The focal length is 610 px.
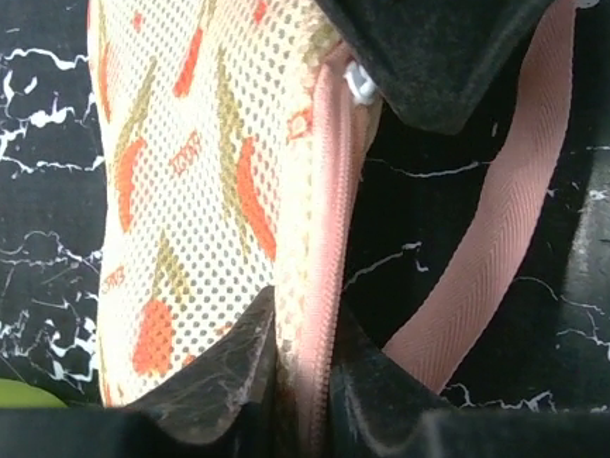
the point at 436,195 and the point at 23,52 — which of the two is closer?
the point at 436,195

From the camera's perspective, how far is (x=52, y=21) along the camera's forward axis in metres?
0.307

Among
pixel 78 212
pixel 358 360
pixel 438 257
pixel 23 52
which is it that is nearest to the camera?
pixel 358 360

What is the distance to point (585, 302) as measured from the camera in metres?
0.174

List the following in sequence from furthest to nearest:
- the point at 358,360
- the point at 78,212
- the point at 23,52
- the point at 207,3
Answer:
the point at 23,52, the point at 78,212, the point at 207,3, the point at 358,360

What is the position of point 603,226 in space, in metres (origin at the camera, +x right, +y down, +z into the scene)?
(0.085, -0.001, 0.171)

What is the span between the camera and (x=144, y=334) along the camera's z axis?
178 mm

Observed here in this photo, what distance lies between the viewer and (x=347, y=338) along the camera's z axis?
0.109m

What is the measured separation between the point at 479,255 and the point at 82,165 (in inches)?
7.75

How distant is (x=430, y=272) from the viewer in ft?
0.652

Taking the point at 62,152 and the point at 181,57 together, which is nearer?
the point at 181,57

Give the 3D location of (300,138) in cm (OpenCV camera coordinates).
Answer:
(-0.1, -1.8, 12.0)

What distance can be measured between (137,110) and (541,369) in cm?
14.9

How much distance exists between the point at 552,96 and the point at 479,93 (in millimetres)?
76

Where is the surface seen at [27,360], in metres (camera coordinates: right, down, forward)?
(-0.143, 0.068, 0.314)

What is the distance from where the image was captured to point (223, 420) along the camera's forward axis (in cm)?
7.3

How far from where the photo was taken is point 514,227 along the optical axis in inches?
7.14

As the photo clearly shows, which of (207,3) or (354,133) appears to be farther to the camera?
(207,3)

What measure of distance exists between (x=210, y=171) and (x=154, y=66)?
0.051 metres

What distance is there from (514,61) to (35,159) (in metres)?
0.239

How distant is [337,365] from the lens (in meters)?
0.099

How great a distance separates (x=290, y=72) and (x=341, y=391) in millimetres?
68

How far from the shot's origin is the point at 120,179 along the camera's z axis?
199 millimetres
